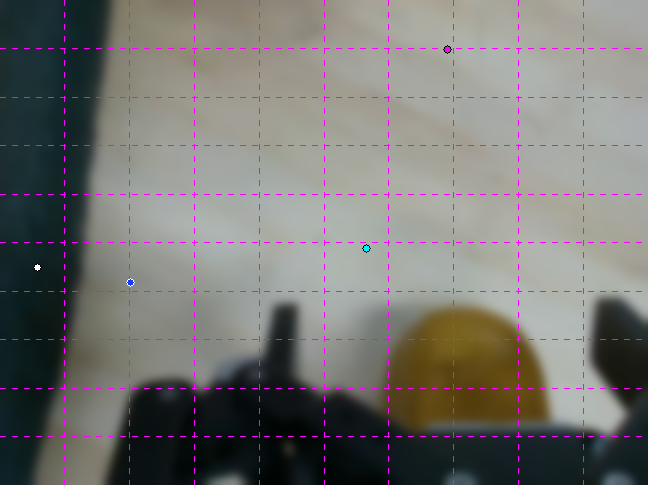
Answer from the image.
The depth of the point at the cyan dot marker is 26.1 cm.
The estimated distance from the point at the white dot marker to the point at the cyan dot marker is 11.7 cm.
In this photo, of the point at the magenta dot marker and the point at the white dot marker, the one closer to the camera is the point at the white dot marker.
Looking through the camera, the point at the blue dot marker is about 25.0 cm away.
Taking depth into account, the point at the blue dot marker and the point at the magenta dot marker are 16.2 cm apart.
